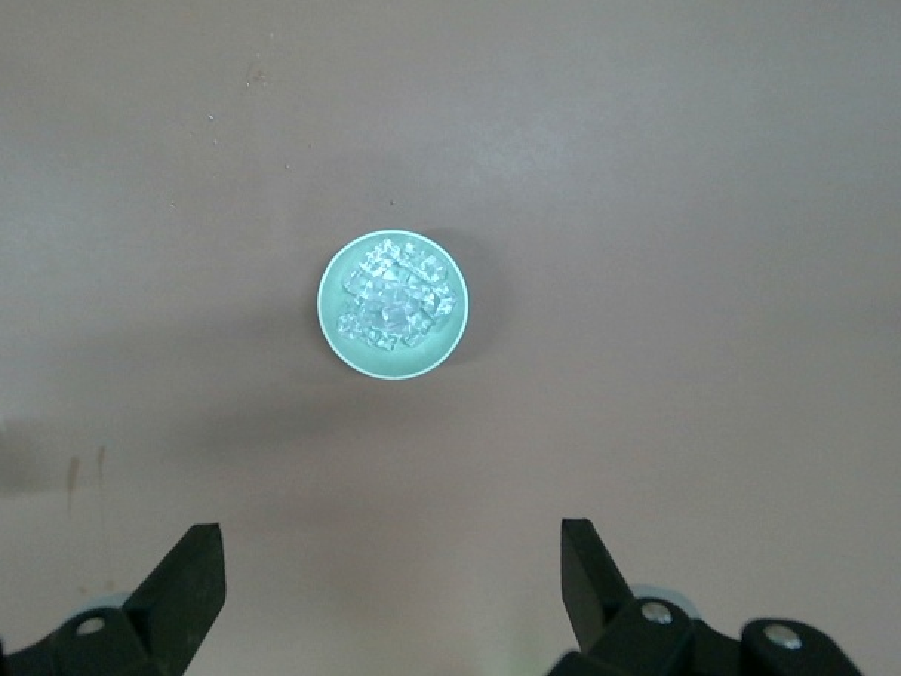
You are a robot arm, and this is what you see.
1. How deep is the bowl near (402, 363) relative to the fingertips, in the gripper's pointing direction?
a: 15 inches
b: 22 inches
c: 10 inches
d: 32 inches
a
